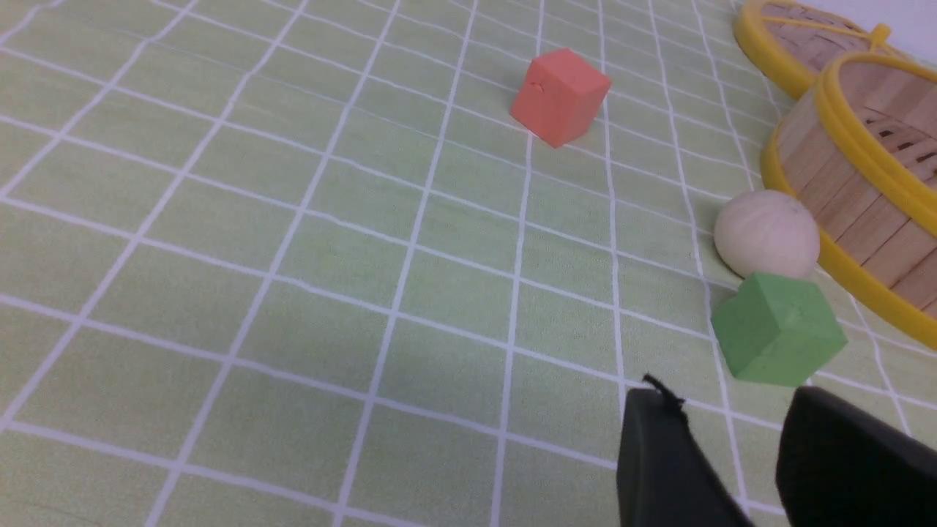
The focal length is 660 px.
How far into the scene is the green cube, counting from the camera?
Somewhere near 26.8 centimeters.
gripper aperture needed for the green cube?
5.2 centimeters or so.
What depth does the camera see the steamer basket near 850,148 at?
Its depth is about 35.3 centimeters.
